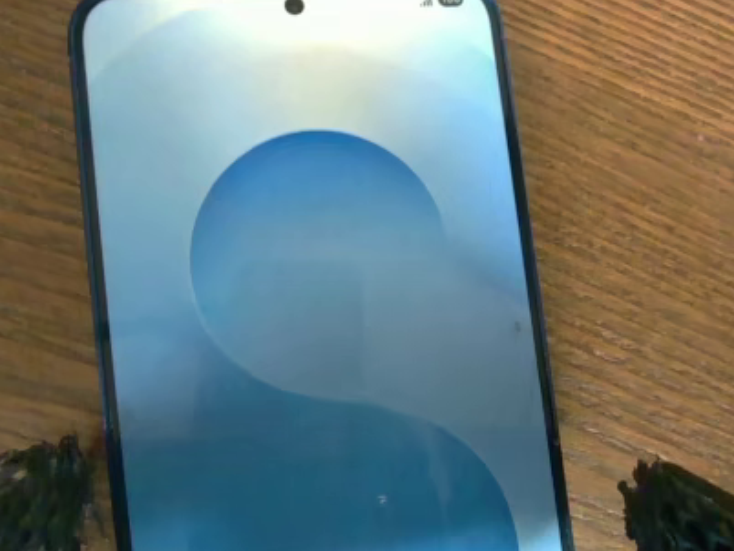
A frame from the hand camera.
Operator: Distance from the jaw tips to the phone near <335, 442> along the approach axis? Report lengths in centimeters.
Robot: 0.9 cm
